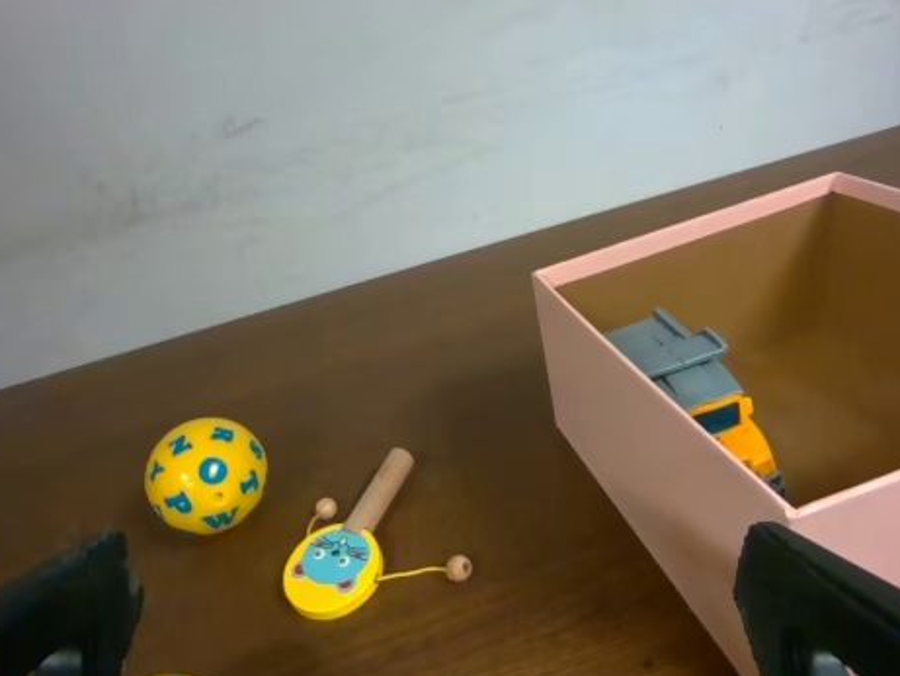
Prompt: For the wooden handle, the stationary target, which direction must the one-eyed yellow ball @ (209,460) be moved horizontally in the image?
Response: right

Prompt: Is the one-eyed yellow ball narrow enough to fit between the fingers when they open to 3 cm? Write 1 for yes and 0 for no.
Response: 0

